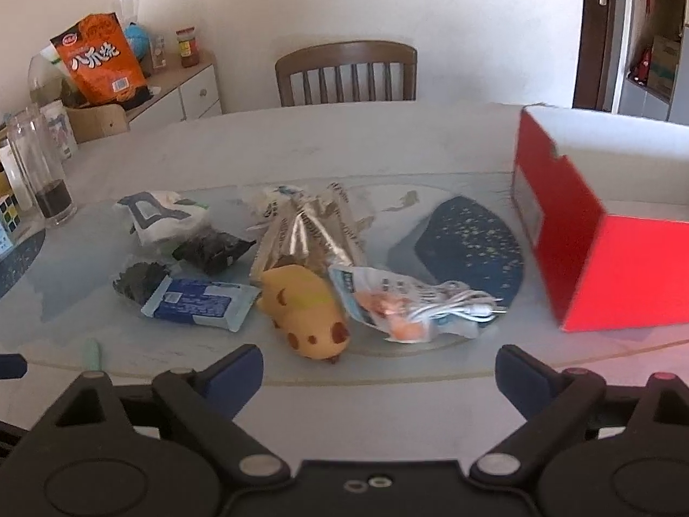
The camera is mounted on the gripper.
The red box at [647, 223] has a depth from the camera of 21.7 cm.
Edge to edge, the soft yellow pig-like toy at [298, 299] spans 4.4 cm.
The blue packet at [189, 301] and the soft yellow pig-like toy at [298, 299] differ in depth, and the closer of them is the soft yellow pig-like toy.
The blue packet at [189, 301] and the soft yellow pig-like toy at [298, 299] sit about 11.4 cm from each other.
